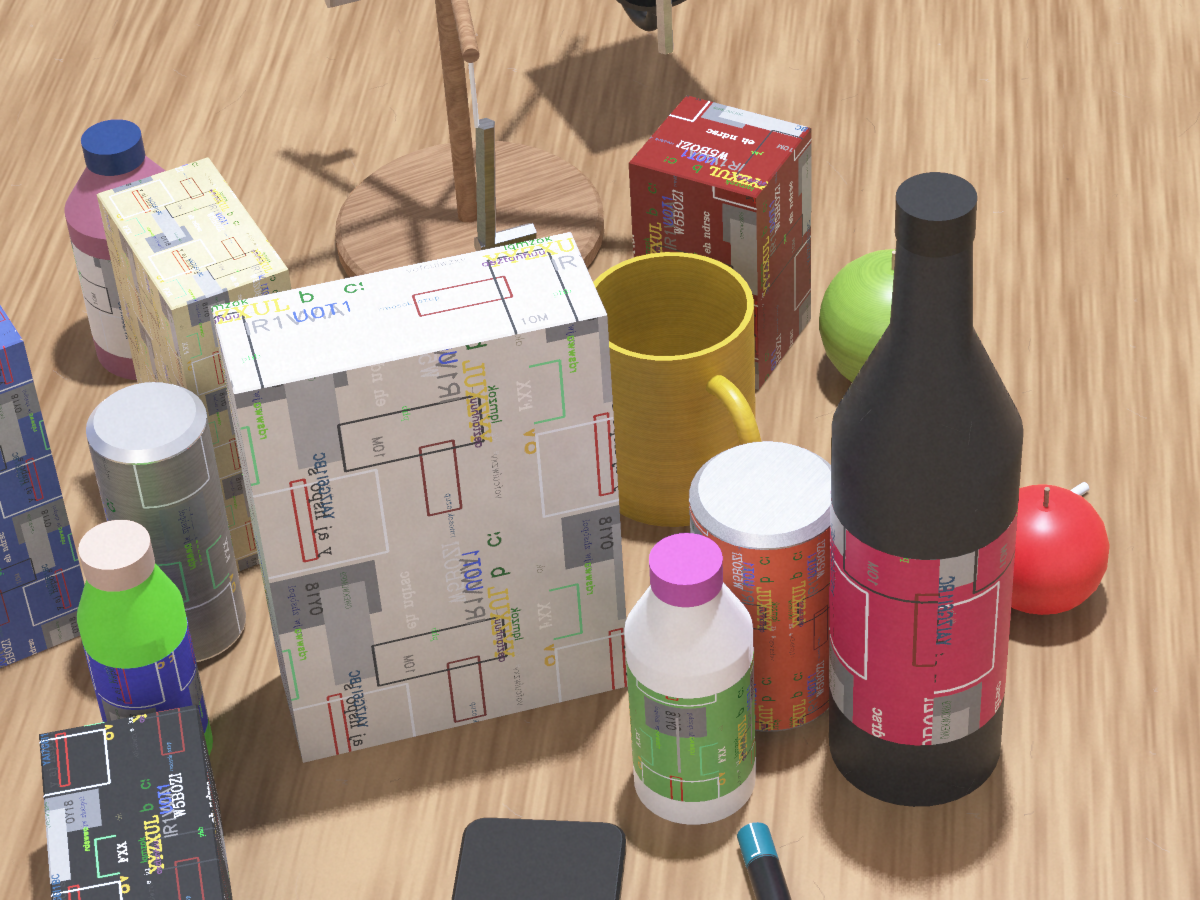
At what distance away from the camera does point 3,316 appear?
3.852ft

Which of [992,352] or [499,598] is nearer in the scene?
[499,598]

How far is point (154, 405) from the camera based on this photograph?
1.194 meters

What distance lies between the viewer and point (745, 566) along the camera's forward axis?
1.140 metres

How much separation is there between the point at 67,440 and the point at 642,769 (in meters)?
0.388

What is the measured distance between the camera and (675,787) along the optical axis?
1160 mm

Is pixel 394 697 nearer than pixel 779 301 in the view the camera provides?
Yes

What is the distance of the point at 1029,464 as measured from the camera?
1.333m

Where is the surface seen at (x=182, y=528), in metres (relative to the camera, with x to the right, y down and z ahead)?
(-0.185, 0.035, 1.202)

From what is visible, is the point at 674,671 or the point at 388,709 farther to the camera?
the point at 388,709

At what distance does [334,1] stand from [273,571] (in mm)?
444

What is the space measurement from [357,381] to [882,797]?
0.299 meters

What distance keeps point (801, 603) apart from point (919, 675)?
0.065 m

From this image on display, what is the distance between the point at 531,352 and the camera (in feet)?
3.583

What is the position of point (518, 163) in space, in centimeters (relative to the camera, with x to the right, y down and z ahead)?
(-4.6, -16.0, 151.7)

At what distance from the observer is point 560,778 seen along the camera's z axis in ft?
3.932

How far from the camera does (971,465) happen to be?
105.0 centimetres

